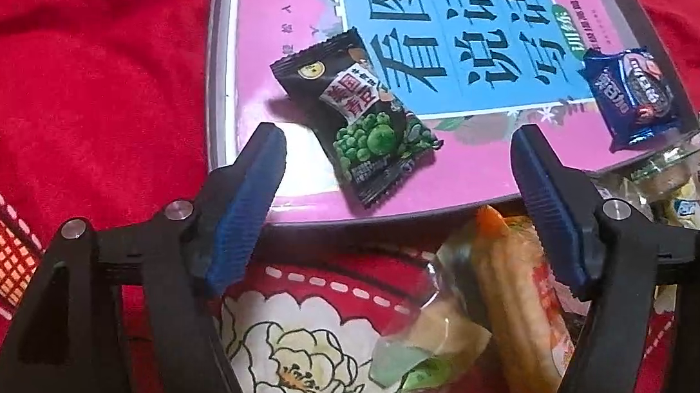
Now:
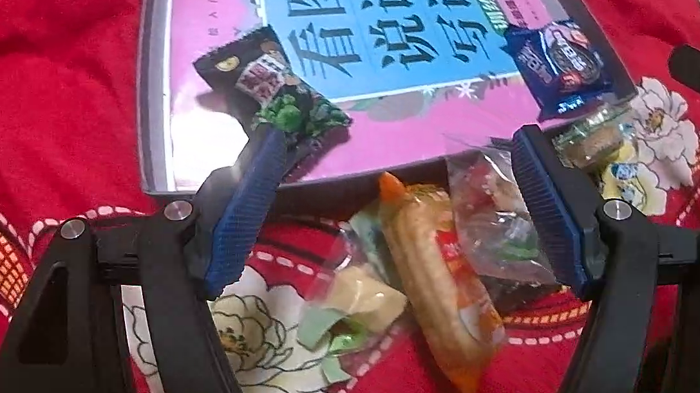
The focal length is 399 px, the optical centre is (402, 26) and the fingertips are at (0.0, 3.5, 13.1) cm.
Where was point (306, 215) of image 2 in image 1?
[392, 246]
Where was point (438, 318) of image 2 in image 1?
[527, 357]
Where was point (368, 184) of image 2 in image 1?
[463, 216]
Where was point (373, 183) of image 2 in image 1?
[470, 216]
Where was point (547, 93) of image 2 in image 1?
[622, 123]
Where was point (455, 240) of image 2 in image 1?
[545, 276]
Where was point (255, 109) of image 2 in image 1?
[341, 125]
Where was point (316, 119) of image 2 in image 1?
[408, 141]
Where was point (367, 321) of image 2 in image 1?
[451, 360]
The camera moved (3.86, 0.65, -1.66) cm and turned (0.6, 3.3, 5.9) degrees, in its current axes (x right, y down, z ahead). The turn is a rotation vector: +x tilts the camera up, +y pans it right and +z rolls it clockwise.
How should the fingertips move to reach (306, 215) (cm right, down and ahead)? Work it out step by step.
Same point in image 1: (392, 246)
Lens distortion: too large to triangulate
Depth by eye: about 16.2 cm
Right of the camera: about -4.3 cm
Down from the camera: about 8.6 cm
Offset = (right, down, depth) - fingertips = (-4.3, 8.6, 16.2) - (0.0, 3.5, 13.1) = (-4.3, 5.1, 3.1) cm
Between the fingers? no
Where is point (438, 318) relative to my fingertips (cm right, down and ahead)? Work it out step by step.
Same point in image 1: (527, 357)
Lens distortion: too large to triangulate
Depth by eye: about 12.0 cm
Right of the camera: about 1.3 cm
Down from the camera: about 11.0 cm
Offset = (right, down, depth) - fingertips = (1.3, 11.0, 12.0) - (0.0, 3.5, 13.1) = (1.3, 7.5, -1.1) cm
Between the fingers? no
